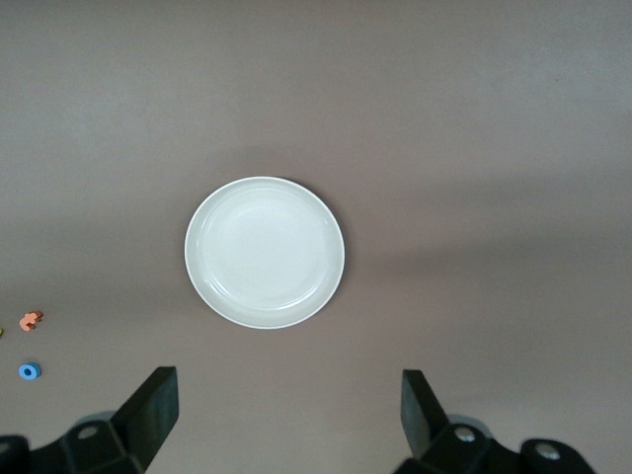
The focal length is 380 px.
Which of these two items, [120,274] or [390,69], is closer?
[390,69]

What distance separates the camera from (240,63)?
1.450 ft

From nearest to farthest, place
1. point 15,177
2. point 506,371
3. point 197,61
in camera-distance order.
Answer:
point 197,61 → point 15,177 → point 506,371

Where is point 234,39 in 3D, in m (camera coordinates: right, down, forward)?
(-0.096, -0.228, 0.436)

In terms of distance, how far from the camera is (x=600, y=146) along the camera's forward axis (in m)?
0.46

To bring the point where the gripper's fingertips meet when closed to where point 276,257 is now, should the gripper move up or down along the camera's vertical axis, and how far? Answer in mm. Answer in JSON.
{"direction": "up", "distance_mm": 36}

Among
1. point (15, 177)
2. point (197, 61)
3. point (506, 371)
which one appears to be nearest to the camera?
point (197, 61)

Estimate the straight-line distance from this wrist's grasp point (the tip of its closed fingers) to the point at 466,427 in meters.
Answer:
0.08

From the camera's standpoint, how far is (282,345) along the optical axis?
20.99 inches

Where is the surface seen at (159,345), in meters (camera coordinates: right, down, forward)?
(-0.224, 0.150, 0.536)

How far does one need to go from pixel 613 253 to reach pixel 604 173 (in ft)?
0.35

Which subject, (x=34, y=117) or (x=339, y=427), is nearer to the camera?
(x=34, y=117)

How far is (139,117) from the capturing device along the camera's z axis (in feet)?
1.50

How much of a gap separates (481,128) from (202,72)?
1.107ft

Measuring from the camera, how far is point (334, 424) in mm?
566

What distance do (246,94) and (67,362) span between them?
456 mm

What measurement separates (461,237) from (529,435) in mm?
334

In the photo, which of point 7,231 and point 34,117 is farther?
point 7,231

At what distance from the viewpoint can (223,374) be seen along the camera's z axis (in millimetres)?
547

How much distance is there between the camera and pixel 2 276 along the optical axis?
51.2cm

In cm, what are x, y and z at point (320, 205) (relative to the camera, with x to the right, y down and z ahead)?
(0.2, -4.0, 46.4)

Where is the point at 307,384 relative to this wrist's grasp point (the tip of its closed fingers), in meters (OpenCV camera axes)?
(-0.005, 0.150, 0.385)

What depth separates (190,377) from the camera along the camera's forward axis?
1.801ft

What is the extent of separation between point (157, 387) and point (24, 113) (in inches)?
19.24

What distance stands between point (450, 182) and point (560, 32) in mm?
203

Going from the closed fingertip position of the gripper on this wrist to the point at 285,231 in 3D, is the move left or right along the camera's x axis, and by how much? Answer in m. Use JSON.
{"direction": "left", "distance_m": 0.030}

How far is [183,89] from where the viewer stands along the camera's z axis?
0.45 meters
